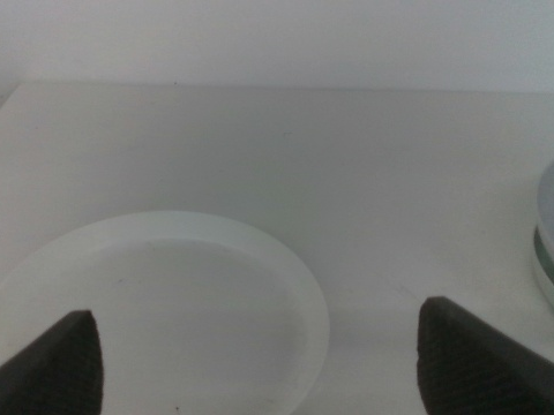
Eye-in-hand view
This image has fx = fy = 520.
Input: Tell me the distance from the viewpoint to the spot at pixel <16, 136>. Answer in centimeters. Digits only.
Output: 50.0
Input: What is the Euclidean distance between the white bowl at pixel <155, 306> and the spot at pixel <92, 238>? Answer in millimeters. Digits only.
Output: 74
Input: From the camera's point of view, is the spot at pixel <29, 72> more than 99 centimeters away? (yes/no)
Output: no
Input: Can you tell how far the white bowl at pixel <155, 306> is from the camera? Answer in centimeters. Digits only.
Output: 32.6
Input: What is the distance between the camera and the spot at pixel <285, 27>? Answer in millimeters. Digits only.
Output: 593
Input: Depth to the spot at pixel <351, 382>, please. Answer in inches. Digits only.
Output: 11.5
